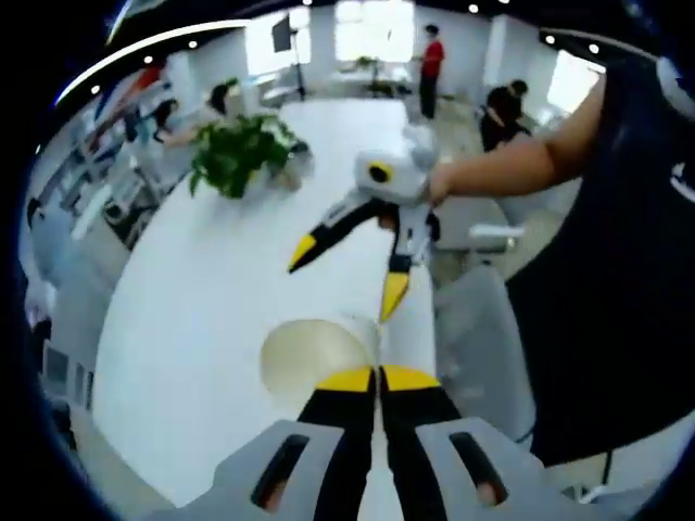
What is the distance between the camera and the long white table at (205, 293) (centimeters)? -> 50.8 centimetres
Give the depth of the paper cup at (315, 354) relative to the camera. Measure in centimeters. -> 10.6 centimetres
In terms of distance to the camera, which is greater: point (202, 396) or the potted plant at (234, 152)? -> The potted plant at (234, 152)
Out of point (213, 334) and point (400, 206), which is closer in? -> Point (400, 206)
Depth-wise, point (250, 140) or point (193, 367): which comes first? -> Point (193, 367)
